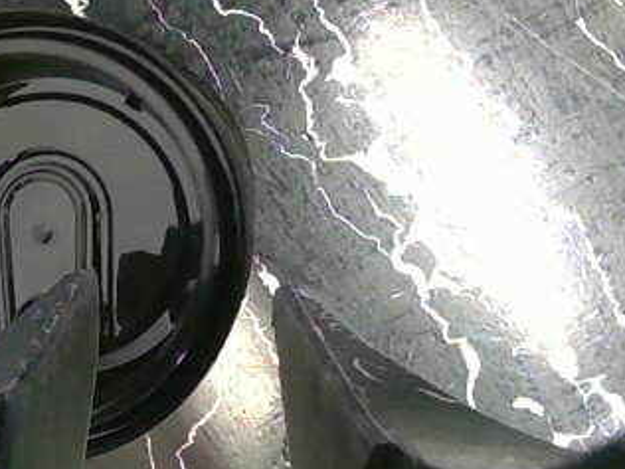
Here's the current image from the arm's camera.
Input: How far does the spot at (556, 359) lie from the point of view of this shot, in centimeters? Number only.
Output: 27.5
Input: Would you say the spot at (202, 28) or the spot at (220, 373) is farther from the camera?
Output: spot at (220, 373)
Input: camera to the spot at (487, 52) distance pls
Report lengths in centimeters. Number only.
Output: 24.0
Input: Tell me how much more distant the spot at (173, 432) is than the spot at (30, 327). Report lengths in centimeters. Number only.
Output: 15.8
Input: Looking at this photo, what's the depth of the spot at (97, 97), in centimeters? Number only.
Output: 14.8
